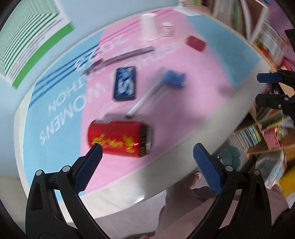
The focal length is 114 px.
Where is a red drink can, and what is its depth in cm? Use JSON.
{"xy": [119, 139], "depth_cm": 16.8}
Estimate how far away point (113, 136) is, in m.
0.170
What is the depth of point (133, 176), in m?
0.206
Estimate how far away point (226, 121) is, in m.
0.218
